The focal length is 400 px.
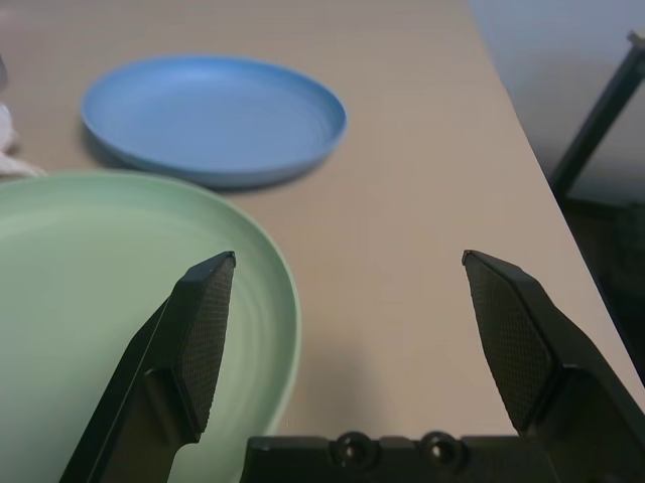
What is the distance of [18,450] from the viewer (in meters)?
0.140

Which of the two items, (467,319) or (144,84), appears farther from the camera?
(144,84)

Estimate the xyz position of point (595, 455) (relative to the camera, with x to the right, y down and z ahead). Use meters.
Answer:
(0.051, 0.039, 0.072)

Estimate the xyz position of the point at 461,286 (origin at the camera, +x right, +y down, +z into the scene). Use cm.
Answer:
(8.6, 2.6, 23.3)

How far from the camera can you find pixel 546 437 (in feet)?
0.273

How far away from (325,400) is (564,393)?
0.108 metres

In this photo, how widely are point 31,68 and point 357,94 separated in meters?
0.287

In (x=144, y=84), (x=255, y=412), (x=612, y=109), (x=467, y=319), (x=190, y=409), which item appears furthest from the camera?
(x=612, y=109)

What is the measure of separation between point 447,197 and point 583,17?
3.083ft

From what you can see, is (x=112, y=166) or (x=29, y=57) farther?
(x=29, y=57)

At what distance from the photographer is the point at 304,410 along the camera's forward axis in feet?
0.539

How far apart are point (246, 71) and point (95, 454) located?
0.363 meters

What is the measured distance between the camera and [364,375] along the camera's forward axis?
17.9 cm

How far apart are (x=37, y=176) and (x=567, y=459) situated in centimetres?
27.8

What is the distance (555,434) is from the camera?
81mm

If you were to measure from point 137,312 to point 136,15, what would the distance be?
16.76 inches

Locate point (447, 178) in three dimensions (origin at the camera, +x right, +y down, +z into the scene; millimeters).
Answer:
(106, -51, 318)

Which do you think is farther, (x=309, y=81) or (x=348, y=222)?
(x=309, y=81)

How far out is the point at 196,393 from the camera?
0.087 metres

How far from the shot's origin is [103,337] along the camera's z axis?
170 mm

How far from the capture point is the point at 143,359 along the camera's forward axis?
0.080m

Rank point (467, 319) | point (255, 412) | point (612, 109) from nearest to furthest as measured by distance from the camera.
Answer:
point (255, 412) < point (467, 319) < point (612, 109)

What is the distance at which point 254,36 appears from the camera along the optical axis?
0.462 m
